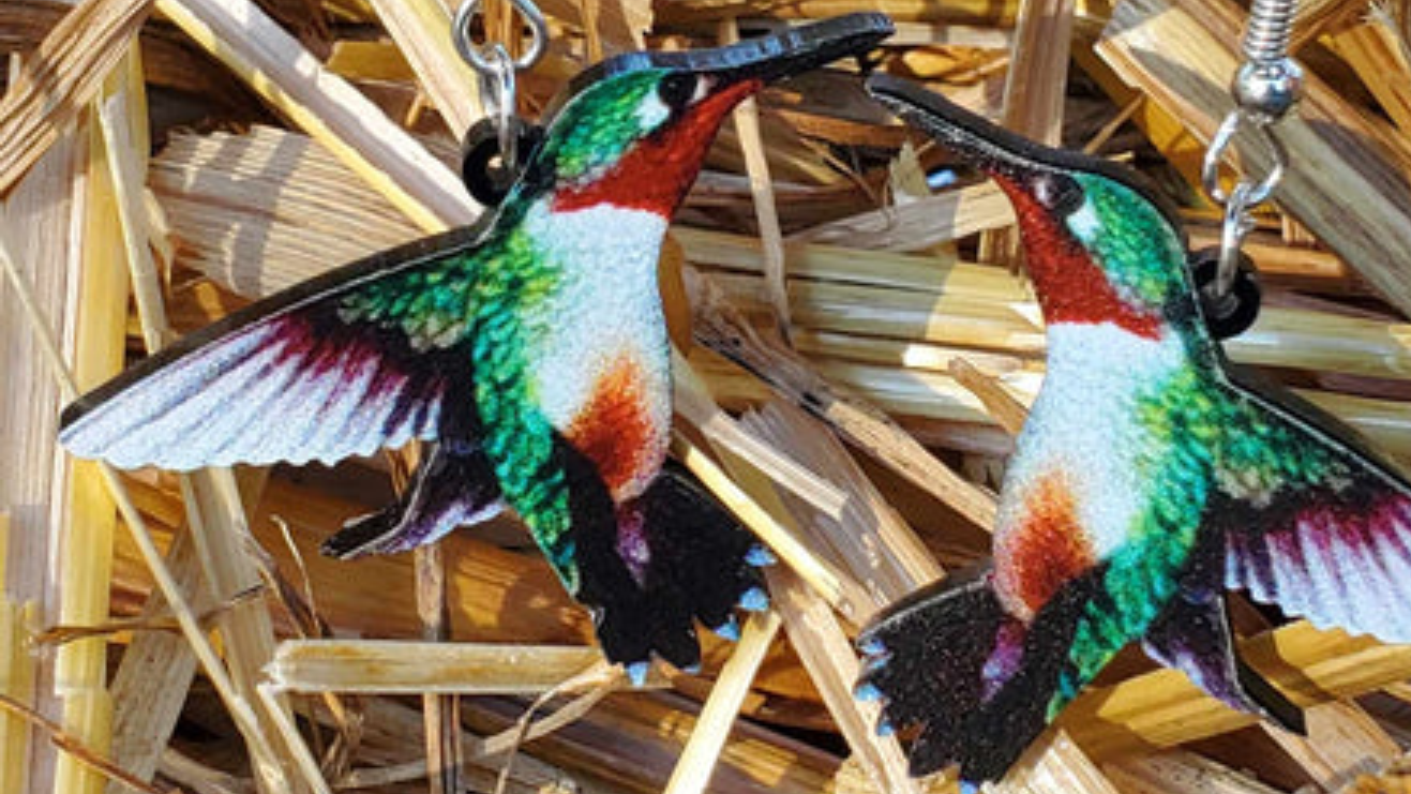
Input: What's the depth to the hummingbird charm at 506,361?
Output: Approx. 5.5 inches
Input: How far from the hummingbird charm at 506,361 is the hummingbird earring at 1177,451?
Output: Approx. 1.1 inches
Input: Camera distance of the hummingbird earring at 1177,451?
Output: Approx. 5.4 inches
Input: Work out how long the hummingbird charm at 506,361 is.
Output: Approx. 1.5 inches
